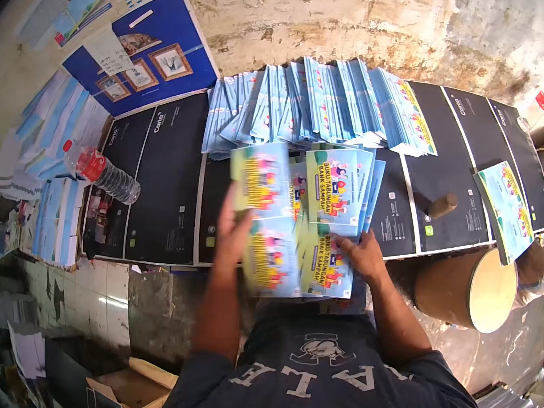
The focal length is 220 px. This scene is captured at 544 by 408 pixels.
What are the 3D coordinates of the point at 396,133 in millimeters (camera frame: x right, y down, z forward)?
(325, -188, 502)

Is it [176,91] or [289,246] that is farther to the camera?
[176,91]

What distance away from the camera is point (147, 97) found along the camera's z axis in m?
0.732

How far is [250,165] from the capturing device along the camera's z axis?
446 millimetres

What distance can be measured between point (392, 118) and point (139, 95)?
92.6 cm

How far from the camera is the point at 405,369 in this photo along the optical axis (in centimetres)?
23.2

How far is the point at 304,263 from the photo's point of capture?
18.23 inches

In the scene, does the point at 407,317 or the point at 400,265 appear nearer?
the point at 407,317

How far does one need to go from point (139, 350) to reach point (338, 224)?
182.6cm

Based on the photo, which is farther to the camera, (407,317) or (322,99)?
(322,99)

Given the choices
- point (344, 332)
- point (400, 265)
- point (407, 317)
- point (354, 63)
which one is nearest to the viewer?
point (407, 317)

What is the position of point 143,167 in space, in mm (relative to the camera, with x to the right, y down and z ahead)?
(-456, -131, 688)

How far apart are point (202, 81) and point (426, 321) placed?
167.6 cm

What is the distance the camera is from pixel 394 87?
1.823 ft

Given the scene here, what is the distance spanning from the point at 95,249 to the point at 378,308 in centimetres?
88.2

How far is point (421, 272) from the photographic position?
1.015 m

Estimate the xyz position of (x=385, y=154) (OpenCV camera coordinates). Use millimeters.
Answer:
(316, -141, 555)

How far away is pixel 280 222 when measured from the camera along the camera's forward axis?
418 mm

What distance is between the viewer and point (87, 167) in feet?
1.400

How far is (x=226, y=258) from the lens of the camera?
0.408 m

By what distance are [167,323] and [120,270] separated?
593 millimetres

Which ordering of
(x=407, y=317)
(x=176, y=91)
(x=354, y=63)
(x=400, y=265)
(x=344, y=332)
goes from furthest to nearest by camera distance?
(x=400, y=265) > (x=176, y=91) > (x=354, y=63) > (x=344, y=332) > (x=407, y=317)

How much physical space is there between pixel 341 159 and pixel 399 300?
0.976 feet
